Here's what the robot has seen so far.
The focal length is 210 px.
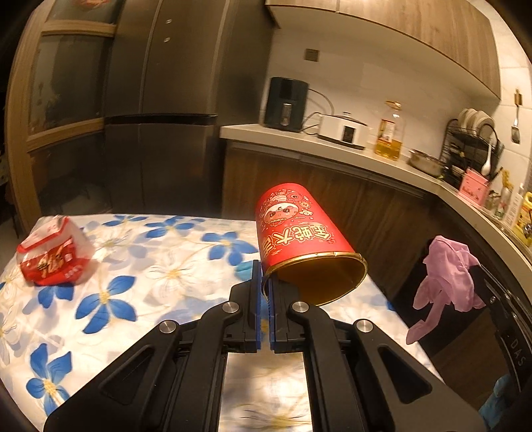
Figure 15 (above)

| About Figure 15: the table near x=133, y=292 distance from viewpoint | 22.0 cm. |
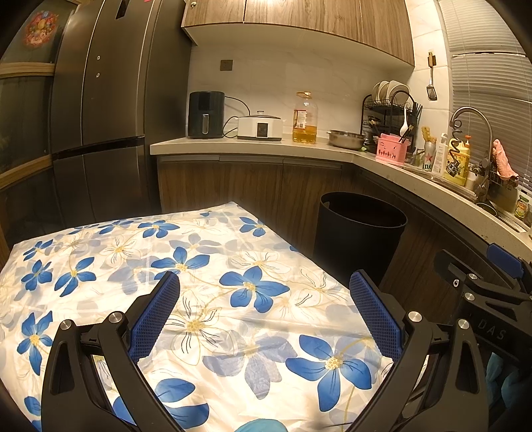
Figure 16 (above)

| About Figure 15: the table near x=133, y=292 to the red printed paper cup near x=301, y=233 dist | 24.1 cm. |
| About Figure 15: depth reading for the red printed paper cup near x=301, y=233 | 11.4 cm. |
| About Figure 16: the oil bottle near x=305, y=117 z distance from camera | 113.1 cm. |
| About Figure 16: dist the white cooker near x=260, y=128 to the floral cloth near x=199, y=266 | 93.7 cm. |
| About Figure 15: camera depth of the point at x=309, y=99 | 111.9 cm. |
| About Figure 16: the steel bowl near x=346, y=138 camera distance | 118.6 cm. |
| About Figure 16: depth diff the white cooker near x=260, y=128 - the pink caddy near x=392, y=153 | 23.6 cm. |
